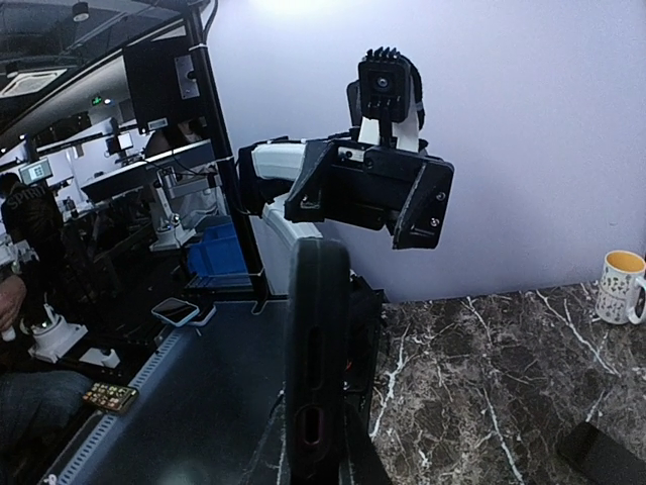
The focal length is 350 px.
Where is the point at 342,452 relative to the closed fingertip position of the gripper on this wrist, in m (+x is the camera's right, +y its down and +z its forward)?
(0.006, -0.006, -0.027)

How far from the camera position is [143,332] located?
782mm

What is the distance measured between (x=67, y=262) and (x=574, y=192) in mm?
3270

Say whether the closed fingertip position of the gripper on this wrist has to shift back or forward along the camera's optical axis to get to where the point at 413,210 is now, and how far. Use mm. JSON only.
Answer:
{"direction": "forward", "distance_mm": 114}

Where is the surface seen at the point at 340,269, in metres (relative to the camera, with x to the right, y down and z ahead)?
(0.005, 0.005, 0.069)

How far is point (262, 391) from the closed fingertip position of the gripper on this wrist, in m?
0.522

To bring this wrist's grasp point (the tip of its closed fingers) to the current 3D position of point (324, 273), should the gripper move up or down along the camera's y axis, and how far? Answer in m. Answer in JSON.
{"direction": "up", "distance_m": 0.046}

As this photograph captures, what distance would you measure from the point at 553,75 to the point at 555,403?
59.2 centimetres

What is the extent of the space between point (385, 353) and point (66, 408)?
0.696 m

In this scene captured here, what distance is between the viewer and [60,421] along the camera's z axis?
573 millimetres

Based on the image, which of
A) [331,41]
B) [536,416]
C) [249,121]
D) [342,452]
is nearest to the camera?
[342,452]

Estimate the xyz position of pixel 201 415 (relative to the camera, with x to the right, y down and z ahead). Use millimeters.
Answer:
(-194, 297, 527)

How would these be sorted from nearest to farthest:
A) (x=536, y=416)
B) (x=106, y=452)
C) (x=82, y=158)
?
(x=536, y=416)
(x=106, y=452)
(x=82, y=158)

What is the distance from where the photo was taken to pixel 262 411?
52.1cm

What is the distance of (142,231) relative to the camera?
3.813 metres

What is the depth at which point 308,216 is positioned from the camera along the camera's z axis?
263 mm

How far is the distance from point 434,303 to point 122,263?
3.713 m

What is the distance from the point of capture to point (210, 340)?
734 millimetres

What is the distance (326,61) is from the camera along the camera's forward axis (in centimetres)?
60.4

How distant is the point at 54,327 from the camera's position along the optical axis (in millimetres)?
716

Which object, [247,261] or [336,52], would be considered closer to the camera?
[336,52]

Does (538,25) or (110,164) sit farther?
(110,164)

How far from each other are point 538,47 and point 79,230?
3.837 m

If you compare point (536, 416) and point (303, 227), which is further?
point (303, 227)

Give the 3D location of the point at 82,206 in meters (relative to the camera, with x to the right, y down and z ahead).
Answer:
(-2.343, -0.374, 2.959)

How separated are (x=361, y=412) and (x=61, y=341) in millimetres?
782

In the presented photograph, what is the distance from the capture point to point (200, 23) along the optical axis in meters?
0.600
